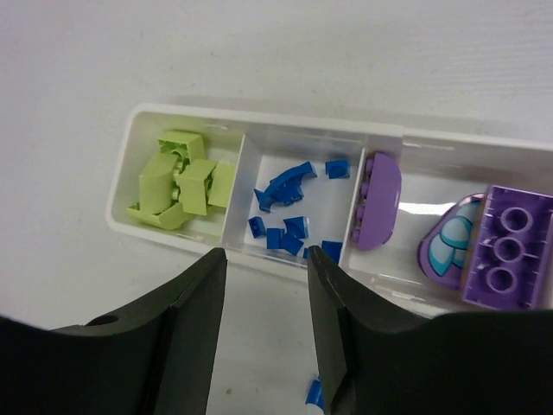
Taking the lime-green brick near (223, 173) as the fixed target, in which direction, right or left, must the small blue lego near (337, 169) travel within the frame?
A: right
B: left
B
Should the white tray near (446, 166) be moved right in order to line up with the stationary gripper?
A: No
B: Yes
A
